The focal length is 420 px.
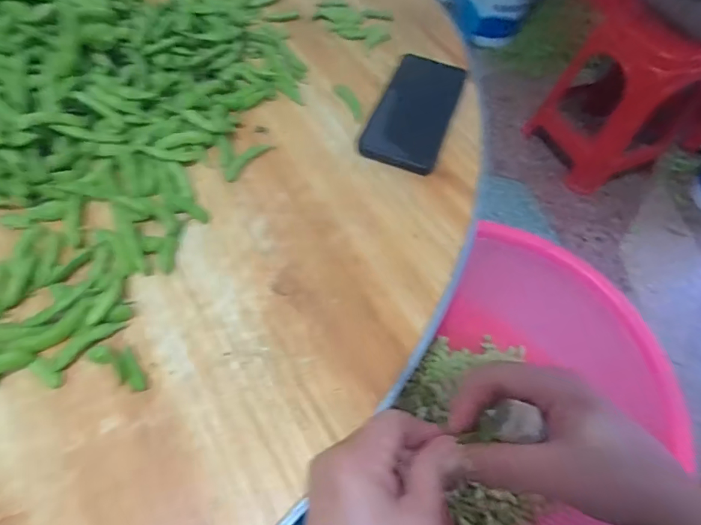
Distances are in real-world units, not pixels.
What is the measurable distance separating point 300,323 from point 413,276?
0.10 m

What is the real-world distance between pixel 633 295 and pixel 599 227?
0.23 m

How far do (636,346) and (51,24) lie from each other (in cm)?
67.0

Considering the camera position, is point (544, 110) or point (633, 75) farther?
point (544, 110)

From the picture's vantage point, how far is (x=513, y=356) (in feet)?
1.96

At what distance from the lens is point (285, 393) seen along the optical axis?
290 millimetres

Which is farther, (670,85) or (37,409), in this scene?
(670,85)

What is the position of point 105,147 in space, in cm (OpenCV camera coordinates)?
(-21.0, -9.9, 36.2)

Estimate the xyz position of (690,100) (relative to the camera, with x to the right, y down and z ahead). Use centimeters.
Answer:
(106.8, -50.9, 132.9)

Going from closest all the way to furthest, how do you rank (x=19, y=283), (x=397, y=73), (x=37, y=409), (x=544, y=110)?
1. (x=37, y=409)
2. (x=19, y=283)
3. (x=397, y=73)
4. (x=544, y=110)

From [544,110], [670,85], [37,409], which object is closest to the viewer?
[37,409]

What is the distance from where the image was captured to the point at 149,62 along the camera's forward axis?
0.41m

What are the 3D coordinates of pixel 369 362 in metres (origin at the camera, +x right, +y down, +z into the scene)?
(0.014, 0.072, 0.302)

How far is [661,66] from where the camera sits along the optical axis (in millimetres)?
1140

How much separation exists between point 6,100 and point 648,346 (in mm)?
688

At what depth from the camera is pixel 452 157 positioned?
0.40 metres

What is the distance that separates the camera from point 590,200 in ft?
4.36

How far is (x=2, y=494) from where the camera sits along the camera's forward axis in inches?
10.00

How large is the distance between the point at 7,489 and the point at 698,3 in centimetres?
169.0

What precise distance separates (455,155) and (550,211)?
112.8cm

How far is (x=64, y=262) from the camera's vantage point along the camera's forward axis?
1.077 feet

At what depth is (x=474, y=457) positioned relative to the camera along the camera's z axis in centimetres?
22.3
